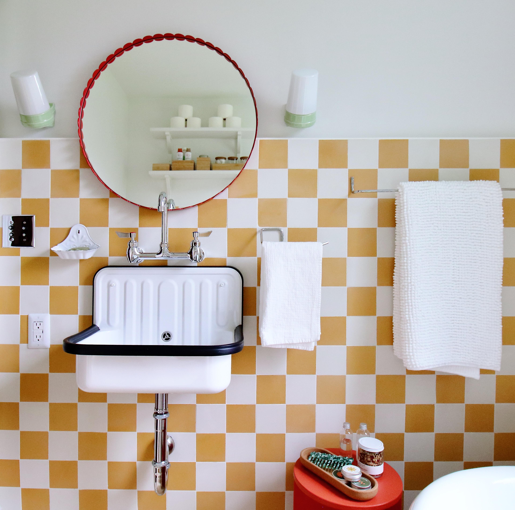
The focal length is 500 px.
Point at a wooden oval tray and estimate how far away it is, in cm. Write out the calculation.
Location: (335, 480)
Opposite edges: (300, 456), (372, 497)
Span in pixels = √((372 - 300)² + (497 - 456)²) = 83 px
Real span ≈ 22.9 cm
Distance = focal length × real span / span in pixels = 500 × 22.9 / 83 = 138.0 cm
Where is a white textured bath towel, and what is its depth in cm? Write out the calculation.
Location: (449, 276)
Opposite edges: (449, 182), (449, 372)
Span in pixels = 372 - 182 = 190 px
Real span ≈ 59.3 cm
Distance = focal length × real span / span in pixels = 500 × 59.3 / 190 = 156.1 cm
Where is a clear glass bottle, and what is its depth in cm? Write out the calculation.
Location: (346, 438)
Opposite edges: (346, 421), (349, 454)
Span in pixels = √((349 - 346)² + (454 - 421)²) = 33 px
Real span ≈ 10.3 cm
Distance = focal length × real span / span in pixels = 500 × 10.3 / 33 = 156.1 cm
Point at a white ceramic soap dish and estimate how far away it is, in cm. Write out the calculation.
Location: (77, 244)
Opposite edges: (52, 250), (92, 239)
Span in pixels = √((92 - 52)² + (250 - 239)²) = 41 px
Real span ≈ 13.5 cm
Distance = focal length × real span / span in pixels = 500 × 13.5 / 41 = 164.6 cm
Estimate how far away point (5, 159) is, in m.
1.623
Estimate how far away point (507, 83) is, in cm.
165.2
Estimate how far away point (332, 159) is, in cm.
162.1
